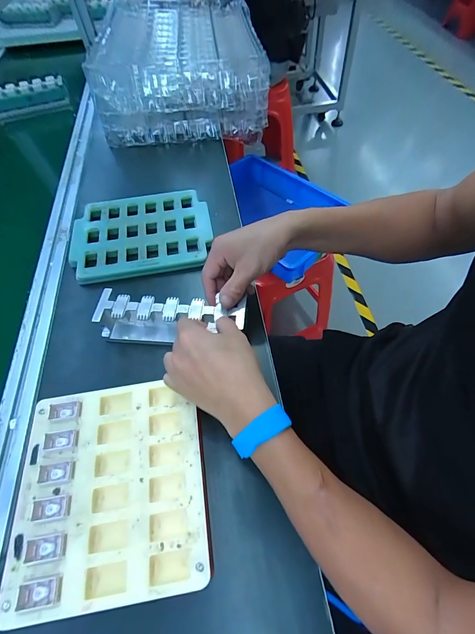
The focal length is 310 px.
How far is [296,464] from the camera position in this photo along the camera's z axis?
0.243 meters

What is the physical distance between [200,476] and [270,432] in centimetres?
10.6

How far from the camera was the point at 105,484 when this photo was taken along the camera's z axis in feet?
0.979

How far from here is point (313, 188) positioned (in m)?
0.965

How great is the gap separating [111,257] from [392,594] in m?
0.528

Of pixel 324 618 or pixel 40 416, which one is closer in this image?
pixel 324 618

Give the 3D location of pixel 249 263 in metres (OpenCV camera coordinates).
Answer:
(0.015, -0.063, 0.375)

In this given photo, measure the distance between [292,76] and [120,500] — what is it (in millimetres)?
2776

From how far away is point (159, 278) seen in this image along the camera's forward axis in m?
0.492

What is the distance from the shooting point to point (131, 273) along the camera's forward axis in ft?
1.586

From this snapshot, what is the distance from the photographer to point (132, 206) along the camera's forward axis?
0.577 m

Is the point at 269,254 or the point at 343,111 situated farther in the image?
the point at 343,111

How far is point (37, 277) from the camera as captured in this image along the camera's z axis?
500mm

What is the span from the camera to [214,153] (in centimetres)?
74.6

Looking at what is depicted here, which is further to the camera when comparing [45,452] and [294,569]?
[45,452]

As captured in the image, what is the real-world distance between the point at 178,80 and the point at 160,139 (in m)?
0.115

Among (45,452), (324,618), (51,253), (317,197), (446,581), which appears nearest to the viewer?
(446,581)

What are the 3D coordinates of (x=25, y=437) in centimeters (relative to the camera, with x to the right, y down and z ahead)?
(-24.5, 14.1, 35.6)

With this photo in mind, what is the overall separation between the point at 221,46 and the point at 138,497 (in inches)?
34.95

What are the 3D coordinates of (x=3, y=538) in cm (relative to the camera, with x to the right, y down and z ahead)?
(-23.1, 22.0, 29.8)

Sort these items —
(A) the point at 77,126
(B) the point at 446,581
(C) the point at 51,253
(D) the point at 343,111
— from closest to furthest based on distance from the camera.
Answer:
(B) the point at 446,581
(C) the point at 51,253
(A) the point at 77,126
(D) the point at 343,111

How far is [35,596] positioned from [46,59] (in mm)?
1591

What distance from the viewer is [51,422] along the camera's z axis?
335 millimetres
